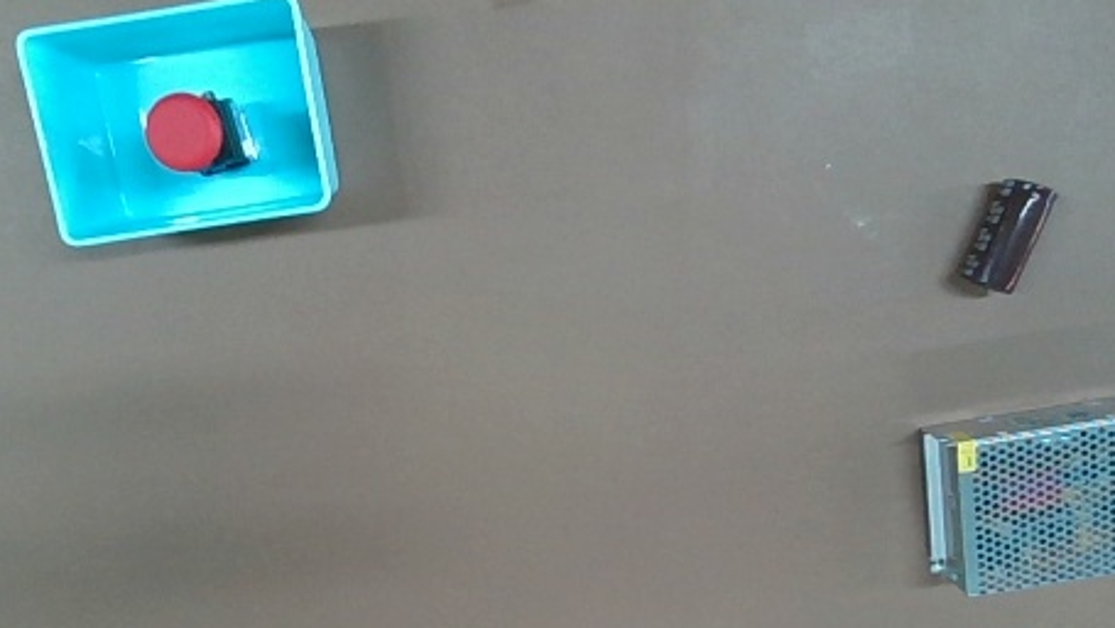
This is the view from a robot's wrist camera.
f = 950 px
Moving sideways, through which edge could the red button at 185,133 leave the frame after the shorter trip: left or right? left
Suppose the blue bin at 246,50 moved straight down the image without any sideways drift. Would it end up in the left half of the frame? yes
